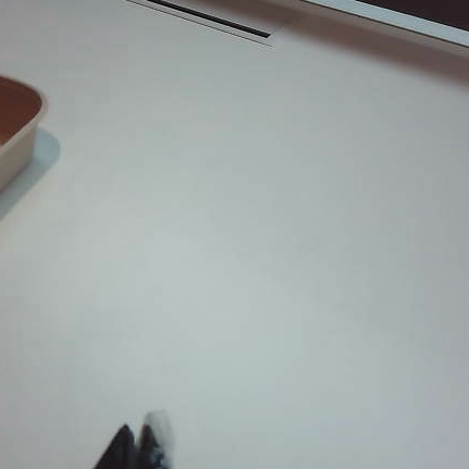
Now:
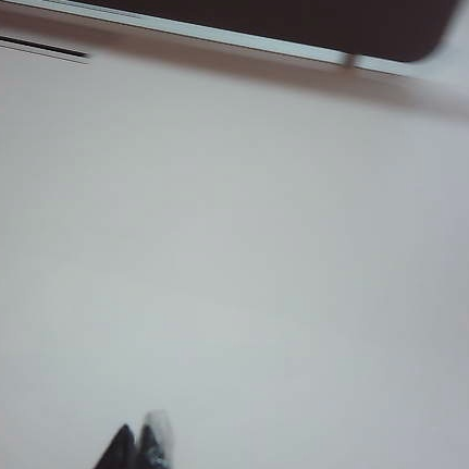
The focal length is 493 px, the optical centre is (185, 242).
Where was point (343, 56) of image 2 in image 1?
out of view
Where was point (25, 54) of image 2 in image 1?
[206, 31]
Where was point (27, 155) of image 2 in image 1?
[209, 141]
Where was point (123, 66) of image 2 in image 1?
[304, 50]
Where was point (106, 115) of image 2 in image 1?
[286, 104]
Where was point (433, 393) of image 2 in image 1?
out of view
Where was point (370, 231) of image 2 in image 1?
out of view
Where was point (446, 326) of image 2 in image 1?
out of view
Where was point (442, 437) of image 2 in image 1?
out of view
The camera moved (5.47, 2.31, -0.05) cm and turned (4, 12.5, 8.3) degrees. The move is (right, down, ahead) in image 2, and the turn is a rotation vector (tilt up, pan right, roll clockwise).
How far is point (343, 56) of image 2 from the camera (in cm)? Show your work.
In image 1: out of view, so can't triangulate
Depth ≈ 67.4 cm
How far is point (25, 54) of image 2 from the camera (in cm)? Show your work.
In image 1: (206, 31)
Lens distortion: small
Corrected for the turn = (206, 31) rotated by (-4, -12.5, -8.3) degrees = (70, 74)
Disparity in x = 70 - 25 = 45 px
Pixels from centre = 70 - 185 = -115 px
Depth = (focal length × move right - pixels from centre × move ahead) / disparity = (493 × 5.47 - (-115) × (-0.05)) / 45 = (2696.71 - 5.75) / 45 = 2690.96 / 45 = 59.8 cm
